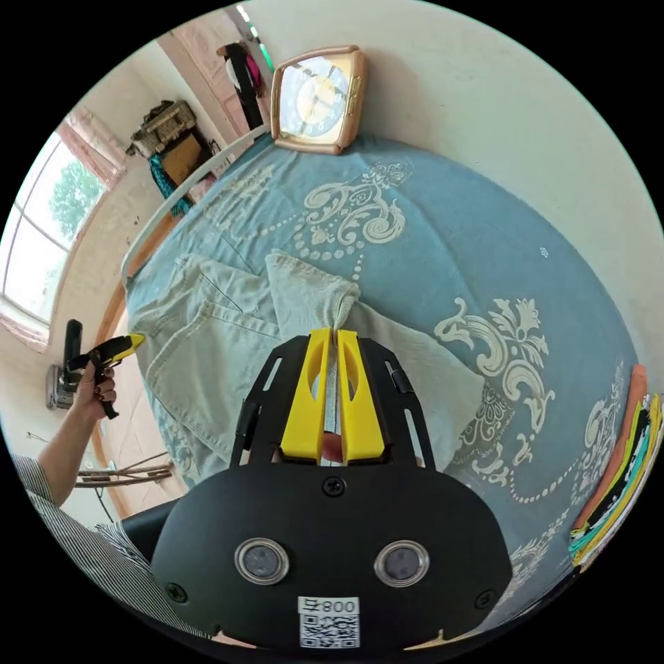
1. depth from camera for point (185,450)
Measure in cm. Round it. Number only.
25
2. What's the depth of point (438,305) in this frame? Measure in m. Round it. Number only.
0.24
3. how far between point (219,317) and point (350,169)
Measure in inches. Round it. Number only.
17
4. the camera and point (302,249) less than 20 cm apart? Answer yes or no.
No
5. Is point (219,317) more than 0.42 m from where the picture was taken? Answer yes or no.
No
